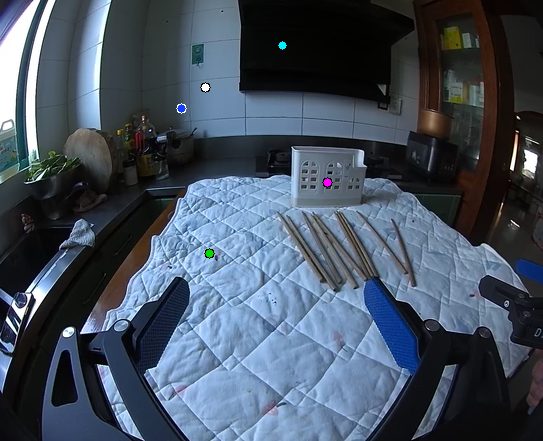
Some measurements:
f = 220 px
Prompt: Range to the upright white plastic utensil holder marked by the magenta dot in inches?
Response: Approximately 20 inches.

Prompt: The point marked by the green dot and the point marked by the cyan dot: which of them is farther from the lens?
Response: The point marked by the cyan dot.

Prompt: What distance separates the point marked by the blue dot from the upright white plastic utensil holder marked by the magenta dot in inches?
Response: Approximately 41 inches.

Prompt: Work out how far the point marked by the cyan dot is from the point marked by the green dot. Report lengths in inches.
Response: Approximately 44 inches.

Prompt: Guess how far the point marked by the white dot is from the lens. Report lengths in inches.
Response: Approximately 41 inches.

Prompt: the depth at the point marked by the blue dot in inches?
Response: Approximately 43 inches.

